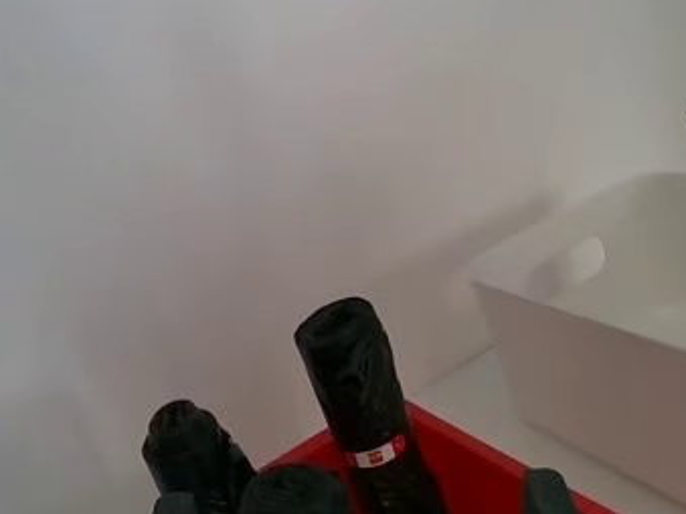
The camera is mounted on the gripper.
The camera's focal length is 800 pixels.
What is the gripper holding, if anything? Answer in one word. Nothing
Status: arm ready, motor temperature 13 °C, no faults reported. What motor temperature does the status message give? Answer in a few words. 13 °C
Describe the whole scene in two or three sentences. A red container in the lower part of the view has black, roll-shaped items in it, one of them with a small red and white label. To the right is a white box with a rounded handle hole. Behind them is a plain pale wall.
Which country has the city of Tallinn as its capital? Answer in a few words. Estonia
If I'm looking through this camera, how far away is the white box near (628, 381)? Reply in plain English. Around 42.9 cm.
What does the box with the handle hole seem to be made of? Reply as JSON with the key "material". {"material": "plastic"}
